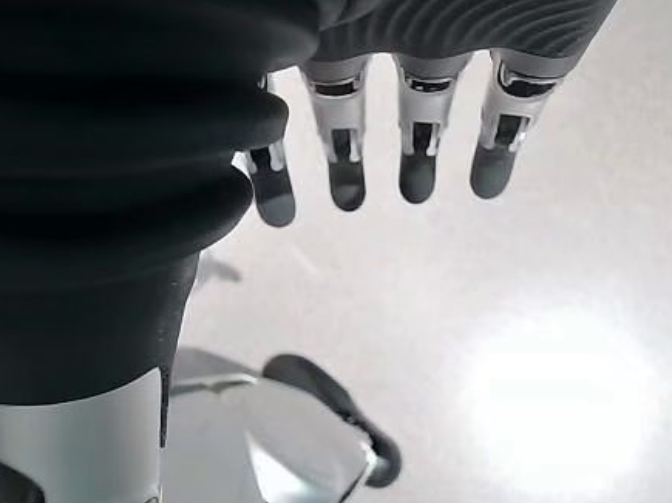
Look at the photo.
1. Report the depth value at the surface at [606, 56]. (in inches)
Close to 25.2 inches.
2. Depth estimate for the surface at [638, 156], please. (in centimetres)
That's 60.9 centimetres.
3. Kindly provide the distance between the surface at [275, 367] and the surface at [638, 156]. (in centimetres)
About 55.8 centimetres.
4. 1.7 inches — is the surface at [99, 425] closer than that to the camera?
No.
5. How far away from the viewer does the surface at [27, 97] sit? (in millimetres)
Somewhere near 45 millimetres.
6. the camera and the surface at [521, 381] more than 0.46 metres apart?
Yes.
